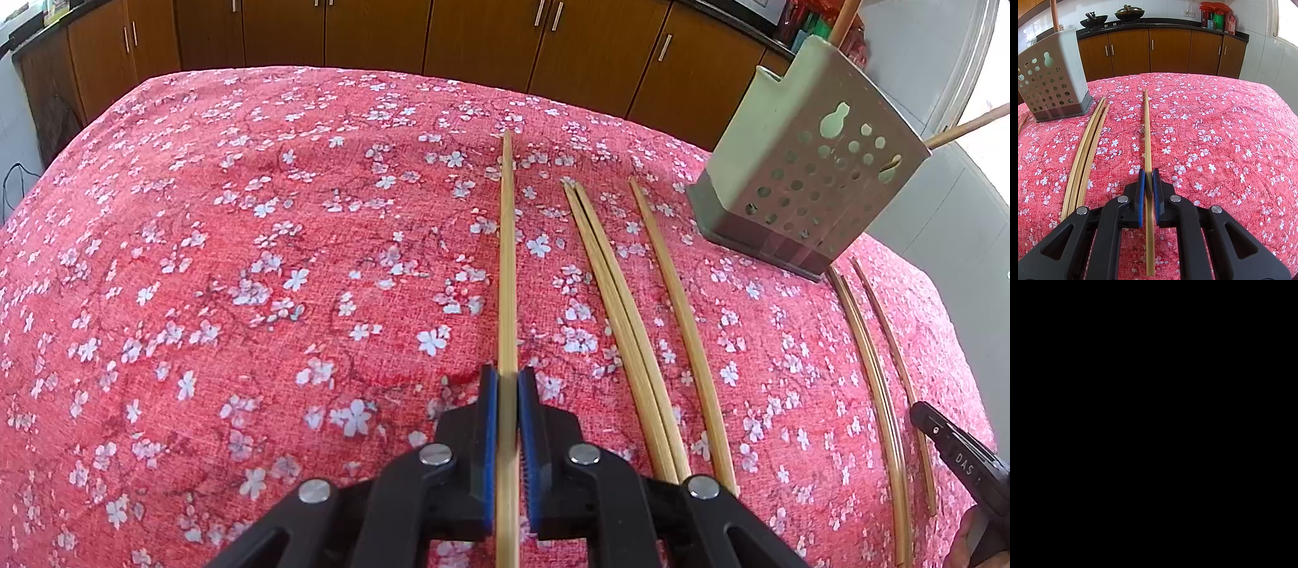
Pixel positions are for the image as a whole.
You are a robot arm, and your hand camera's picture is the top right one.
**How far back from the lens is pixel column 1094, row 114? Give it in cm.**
Approximately 18.6 centimeters.

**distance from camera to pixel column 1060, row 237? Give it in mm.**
Approximately 40 millimeters.

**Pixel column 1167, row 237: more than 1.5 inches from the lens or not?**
Yes

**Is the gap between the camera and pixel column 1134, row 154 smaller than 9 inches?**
Yes

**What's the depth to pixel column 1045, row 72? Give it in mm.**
121 millimeters, roughly.

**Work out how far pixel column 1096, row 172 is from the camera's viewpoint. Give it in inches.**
5.1 inches from the camera.

